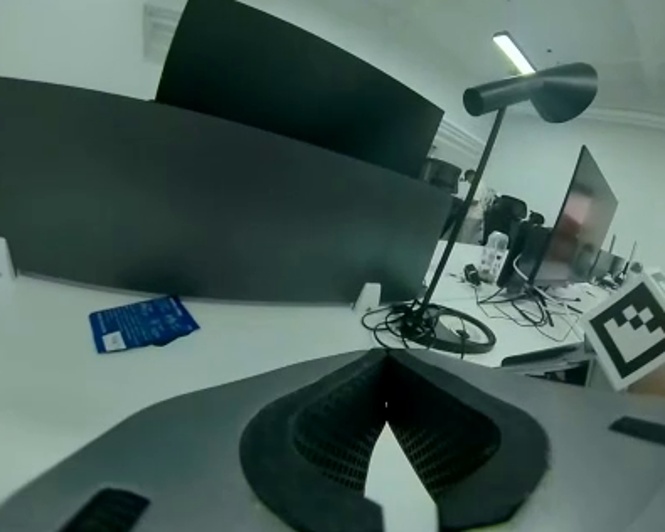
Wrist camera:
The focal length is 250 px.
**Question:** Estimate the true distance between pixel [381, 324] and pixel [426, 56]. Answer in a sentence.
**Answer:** Measured in 3D, the distance from pixel [381, 324] to pixel [426, 56] is 3.984 m.

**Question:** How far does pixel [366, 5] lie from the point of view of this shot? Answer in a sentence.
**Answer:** From the lens, pixel [366, 5] is about 2.211 m away.

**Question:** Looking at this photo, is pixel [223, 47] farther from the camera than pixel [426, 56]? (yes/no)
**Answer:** no

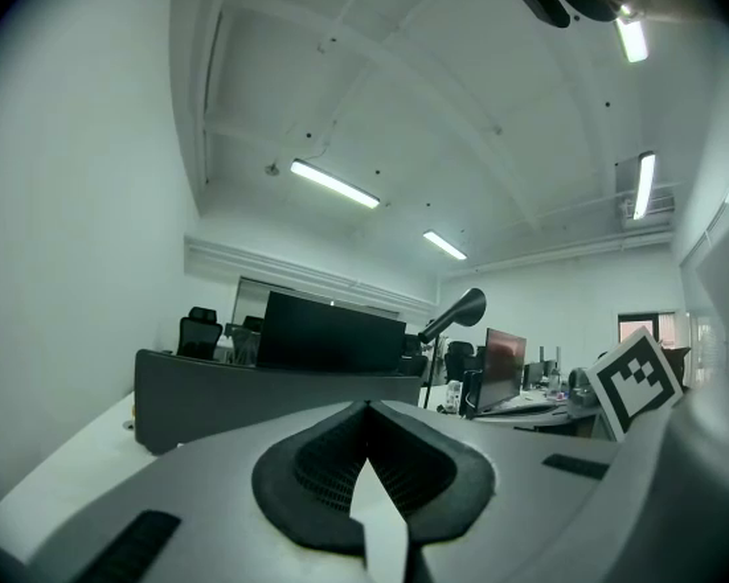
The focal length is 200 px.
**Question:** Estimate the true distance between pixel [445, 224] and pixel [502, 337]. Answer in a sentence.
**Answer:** Measured in 3D, the distance from pixel [445, 224] to pixel [502, 337] is 3.332 m.

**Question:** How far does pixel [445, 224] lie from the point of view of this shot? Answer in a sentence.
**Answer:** From the lens, pixel [445, 224] is about 3.635 m away.

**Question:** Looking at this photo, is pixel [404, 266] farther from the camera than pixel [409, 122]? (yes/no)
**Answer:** yes

